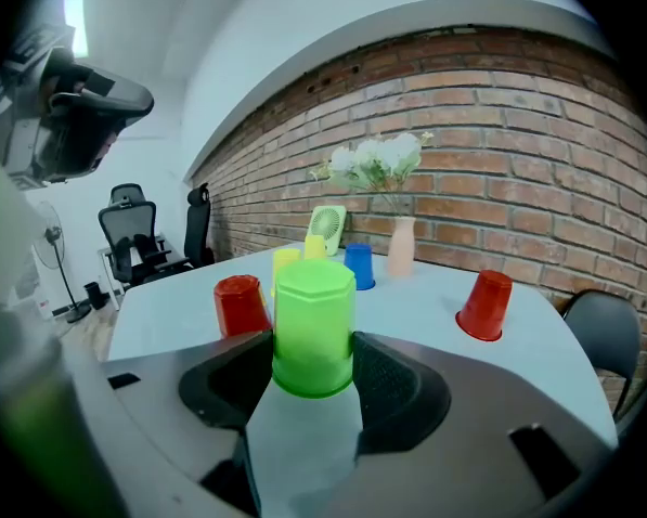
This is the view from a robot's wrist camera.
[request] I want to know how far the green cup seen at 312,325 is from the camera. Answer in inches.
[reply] 3.1 in from the camera.
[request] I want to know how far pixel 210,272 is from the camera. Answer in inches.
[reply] 14.7 in from the camera.
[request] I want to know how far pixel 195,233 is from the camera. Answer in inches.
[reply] 43.2 in from the camera.
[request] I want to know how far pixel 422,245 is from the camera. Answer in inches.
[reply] 15.9 in from the camera.
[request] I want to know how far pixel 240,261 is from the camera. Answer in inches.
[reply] 18.0 in from the camera.
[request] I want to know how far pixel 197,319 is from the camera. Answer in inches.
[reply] 7.9 in from the camera.
